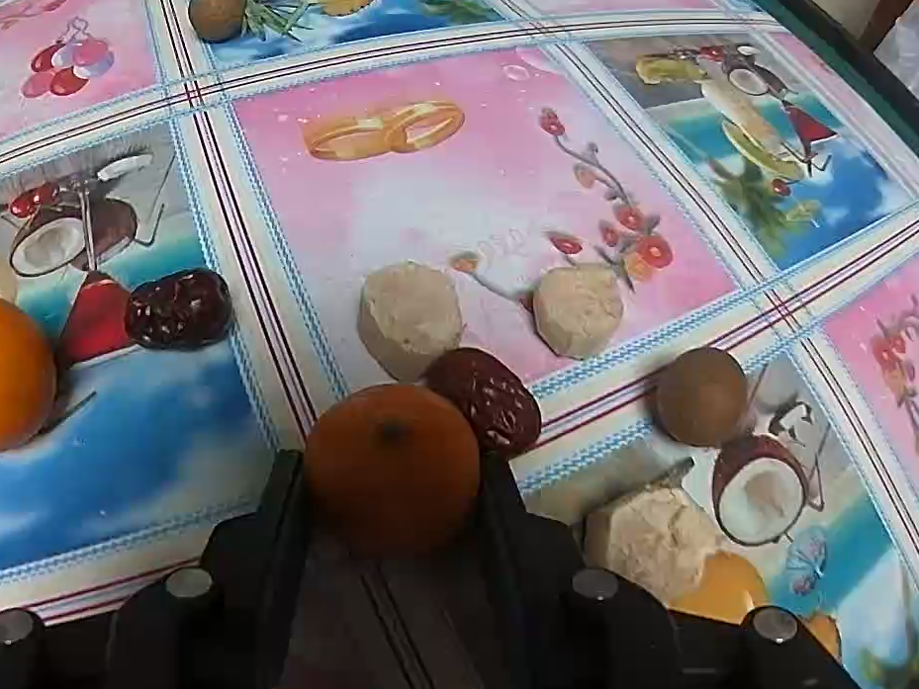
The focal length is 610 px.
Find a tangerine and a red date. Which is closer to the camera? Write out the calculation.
Tangerine: pixel (395, 469), depth: about 10.0 cm
Red date: pixel (484, 399), depth: about 12.1 cm
Comparison: 10.0 < 12.1
Closer: tangerine
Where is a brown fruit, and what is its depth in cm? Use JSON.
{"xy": [701, 396], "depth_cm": 12.1}
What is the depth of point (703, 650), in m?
0.064
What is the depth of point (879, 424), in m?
0.138
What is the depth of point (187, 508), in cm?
11.9
